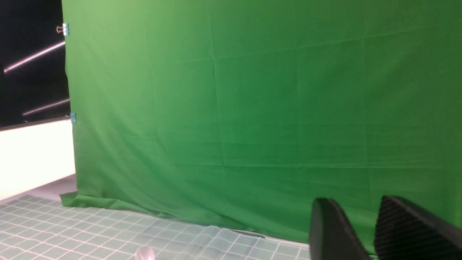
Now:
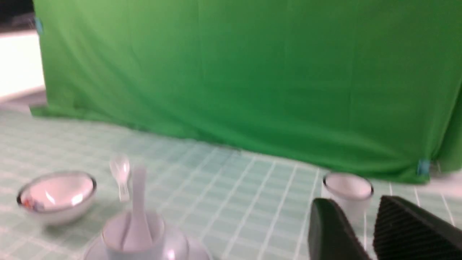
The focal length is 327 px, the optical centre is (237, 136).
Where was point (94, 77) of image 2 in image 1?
[123, 167]
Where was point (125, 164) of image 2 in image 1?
[150, 257]
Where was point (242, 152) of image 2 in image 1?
[266, 238]
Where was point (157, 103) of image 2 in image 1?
[181, 190]
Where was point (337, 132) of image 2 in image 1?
[361, 215]
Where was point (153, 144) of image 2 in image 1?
[177, 233]
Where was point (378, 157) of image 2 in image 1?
hidden
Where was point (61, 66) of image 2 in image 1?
[93, 158]
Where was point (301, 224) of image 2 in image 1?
out of view
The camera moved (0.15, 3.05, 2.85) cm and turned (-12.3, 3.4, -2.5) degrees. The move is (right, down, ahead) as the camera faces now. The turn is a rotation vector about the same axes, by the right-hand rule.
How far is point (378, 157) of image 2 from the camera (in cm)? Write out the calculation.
Same point in image 1: hidden, so can't triangulate
Estimated depth ≈ 65.3 cm
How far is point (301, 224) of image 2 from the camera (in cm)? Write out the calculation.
Same point in image 1: out of view, so can't triangulate
Estimated depth ≈ 52.9 cm
